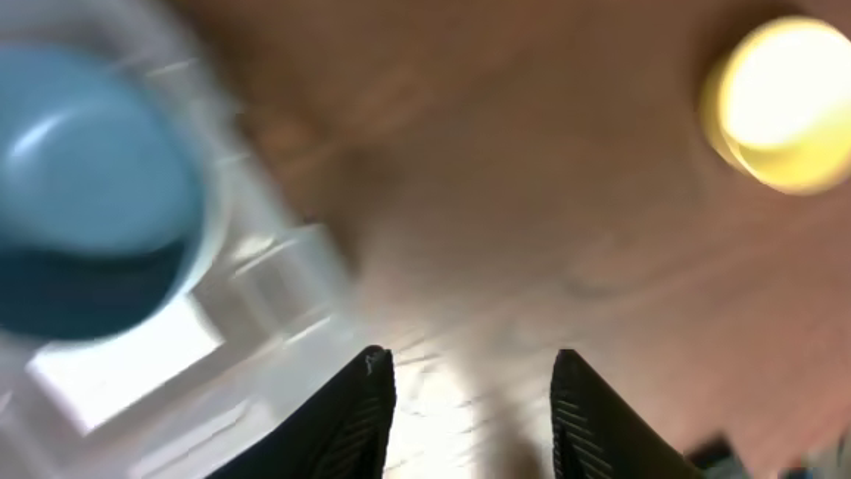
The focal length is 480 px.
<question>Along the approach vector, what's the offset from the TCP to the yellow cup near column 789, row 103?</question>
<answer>32.0 cm</answer>
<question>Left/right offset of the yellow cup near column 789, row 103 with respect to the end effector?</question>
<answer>26.2 cm right</answer>
